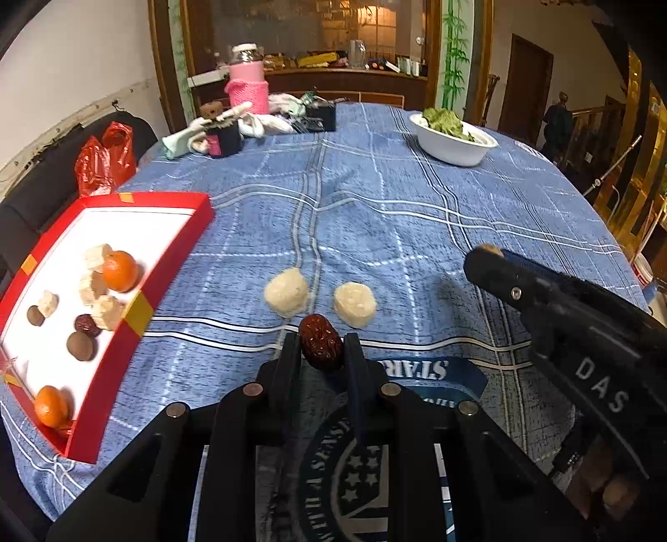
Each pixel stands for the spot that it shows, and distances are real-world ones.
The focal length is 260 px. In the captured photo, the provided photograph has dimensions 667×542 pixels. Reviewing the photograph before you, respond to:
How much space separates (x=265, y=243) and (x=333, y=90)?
3.579ft

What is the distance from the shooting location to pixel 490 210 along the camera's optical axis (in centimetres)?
25.3

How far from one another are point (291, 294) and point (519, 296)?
123 millimetres

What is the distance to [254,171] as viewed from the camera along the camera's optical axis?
1.010 ft

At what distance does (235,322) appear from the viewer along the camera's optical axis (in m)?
0.164

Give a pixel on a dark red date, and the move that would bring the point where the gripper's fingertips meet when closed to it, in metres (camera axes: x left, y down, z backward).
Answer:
(320, 342), offset (0.000, -0.003, 0.014)

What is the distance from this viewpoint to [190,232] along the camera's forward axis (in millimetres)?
208

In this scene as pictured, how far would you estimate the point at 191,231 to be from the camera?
0.208m

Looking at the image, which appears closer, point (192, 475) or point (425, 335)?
point (192, 475)

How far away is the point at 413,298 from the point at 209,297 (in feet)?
0.483

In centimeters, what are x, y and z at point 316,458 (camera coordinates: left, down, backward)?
(0.2, 9.2, -10.4)

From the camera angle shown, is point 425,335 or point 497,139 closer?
point 425,335

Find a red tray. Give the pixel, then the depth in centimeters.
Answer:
(174, 267), 19.1 centimeters

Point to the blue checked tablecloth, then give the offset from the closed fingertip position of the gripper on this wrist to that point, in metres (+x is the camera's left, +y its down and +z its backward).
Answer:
(375, 216), offset (-0.048, -0.085, -0.088)

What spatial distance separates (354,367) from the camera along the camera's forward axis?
0.092 m

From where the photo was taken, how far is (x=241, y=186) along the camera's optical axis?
0.276 m

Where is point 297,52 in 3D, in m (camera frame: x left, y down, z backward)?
(0.110, -1.049, -0.884)

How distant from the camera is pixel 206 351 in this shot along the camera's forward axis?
148 mm

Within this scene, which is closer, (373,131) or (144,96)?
(373,131)

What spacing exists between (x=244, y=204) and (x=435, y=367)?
22.6cm
